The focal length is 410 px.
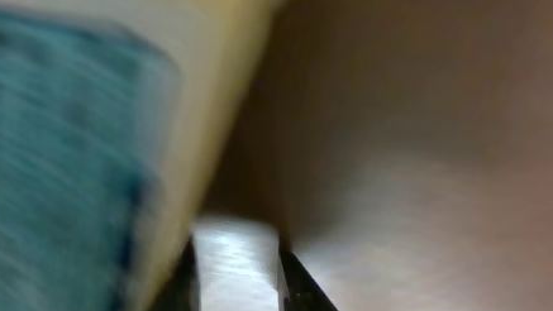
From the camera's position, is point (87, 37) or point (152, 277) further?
point (152, 277)

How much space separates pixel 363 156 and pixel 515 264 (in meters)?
0.050

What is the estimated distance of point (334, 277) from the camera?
0.332ft

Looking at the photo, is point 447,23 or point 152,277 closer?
point 447,23

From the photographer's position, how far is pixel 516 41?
0.080 m

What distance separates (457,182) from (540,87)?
24 millimetres

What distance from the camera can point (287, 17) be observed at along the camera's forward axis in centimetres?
7.4

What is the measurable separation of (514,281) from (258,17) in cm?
8.9

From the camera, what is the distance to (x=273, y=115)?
0.082 m

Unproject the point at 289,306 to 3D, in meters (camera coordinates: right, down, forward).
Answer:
(0.002, 0.030, 0.083)

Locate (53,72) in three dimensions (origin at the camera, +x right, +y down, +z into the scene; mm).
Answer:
(-47, -17, 81)

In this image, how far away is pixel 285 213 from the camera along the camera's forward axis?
0.302 feet

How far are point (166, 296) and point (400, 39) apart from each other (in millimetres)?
64

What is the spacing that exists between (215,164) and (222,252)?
2.3 centimetres

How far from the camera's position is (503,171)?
0.305 ft

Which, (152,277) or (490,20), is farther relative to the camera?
(152,277)

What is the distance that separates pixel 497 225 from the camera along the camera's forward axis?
0.100m

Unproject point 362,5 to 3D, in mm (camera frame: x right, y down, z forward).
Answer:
(15, -26, 74)

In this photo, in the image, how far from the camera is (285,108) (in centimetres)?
8.1

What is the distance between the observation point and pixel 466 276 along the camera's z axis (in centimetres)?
10.6

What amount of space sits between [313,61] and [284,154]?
0.020 meters
